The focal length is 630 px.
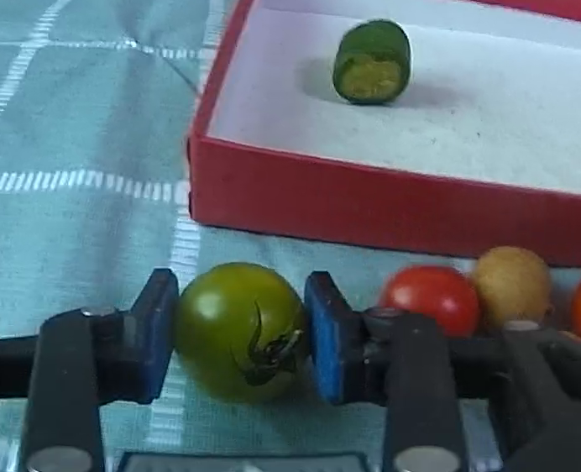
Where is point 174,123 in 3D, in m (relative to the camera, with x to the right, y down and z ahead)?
(-0.046, -0.044, 0.244)

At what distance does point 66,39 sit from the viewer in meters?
0.288

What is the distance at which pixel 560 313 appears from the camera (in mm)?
187

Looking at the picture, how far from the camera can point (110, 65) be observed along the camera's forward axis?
0.271 metres

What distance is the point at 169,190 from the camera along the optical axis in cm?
21.4

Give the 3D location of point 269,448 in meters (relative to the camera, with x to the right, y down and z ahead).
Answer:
(-0.005, 0.052, 0.147)

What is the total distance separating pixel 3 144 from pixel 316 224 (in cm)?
12.5

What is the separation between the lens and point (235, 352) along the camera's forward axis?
13.4cm

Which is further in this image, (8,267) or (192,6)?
(192,6)

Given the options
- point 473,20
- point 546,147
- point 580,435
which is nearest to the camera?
point 580,435

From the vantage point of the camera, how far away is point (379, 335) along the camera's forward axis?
4.25 inches

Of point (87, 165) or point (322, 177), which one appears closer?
point (322, 177)

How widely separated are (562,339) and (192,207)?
12.9 cm

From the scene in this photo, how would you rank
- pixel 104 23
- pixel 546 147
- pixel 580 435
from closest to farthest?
pixel 580 435, pixel 546 147, pixel 104 23

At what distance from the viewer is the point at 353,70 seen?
0.811 feet

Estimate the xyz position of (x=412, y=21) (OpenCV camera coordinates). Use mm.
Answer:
(69, -117, 328)

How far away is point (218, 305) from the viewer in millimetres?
135

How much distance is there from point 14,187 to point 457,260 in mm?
153

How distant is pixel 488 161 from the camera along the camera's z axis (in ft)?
0.794

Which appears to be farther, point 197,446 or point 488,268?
point 488,268

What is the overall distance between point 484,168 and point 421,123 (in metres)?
0.036

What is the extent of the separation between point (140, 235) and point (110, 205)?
0.017 meters

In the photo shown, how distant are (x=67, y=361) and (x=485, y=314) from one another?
0.400 feet
